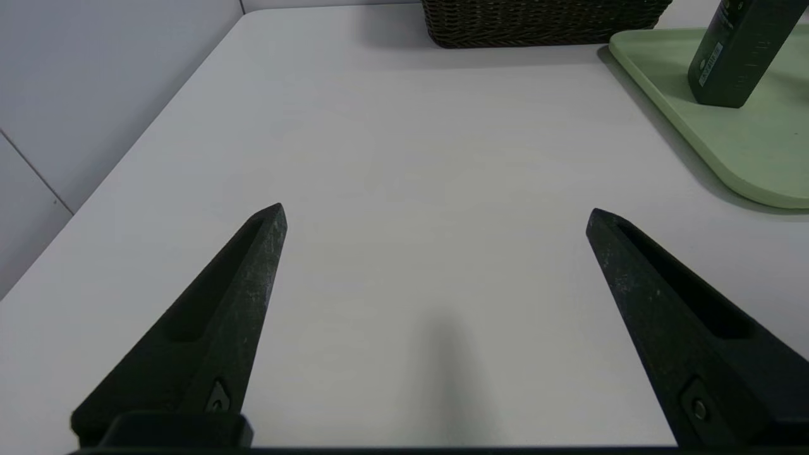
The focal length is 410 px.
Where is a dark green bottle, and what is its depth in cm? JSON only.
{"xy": [733, 53], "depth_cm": 30.0}
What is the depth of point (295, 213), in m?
0.27
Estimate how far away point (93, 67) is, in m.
0.31
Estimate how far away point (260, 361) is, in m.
0.19
